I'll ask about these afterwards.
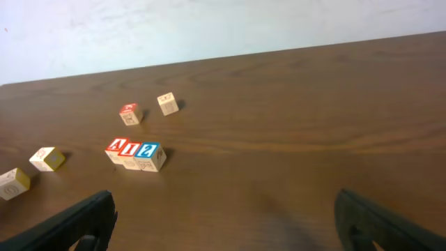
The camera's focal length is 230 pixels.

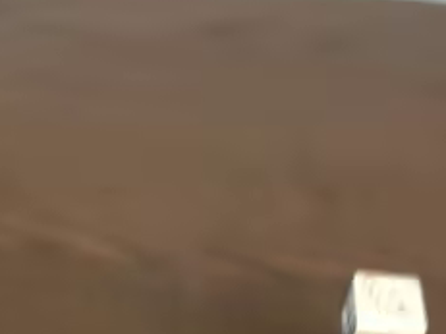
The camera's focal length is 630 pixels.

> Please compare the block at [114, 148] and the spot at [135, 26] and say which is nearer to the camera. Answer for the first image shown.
The block at [114, 148]
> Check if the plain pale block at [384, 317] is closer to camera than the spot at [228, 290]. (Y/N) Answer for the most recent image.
Y
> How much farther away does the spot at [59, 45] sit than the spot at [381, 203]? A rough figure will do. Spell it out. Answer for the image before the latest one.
Five hundred thirteen millimetres
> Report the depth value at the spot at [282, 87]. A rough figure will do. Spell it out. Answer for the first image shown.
Four hundred thirty-two millimetres
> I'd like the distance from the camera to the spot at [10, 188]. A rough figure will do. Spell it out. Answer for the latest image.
Three hundred sixty-two millimetres
